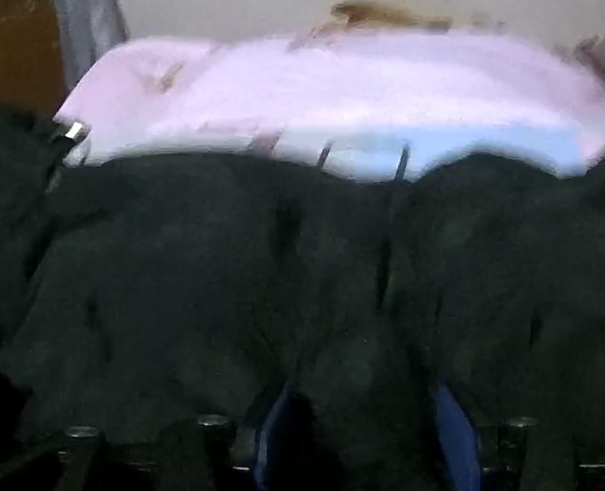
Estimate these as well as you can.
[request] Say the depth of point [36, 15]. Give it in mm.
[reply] 1712 millimetres
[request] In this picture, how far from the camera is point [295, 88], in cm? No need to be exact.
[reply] 69 centimetres
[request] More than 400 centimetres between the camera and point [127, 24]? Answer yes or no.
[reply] No
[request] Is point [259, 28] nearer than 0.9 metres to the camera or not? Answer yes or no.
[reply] No
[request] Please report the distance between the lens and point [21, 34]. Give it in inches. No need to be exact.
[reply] 69 inches
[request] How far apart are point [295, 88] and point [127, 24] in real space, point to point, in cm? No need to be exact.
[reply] 130 centimetres
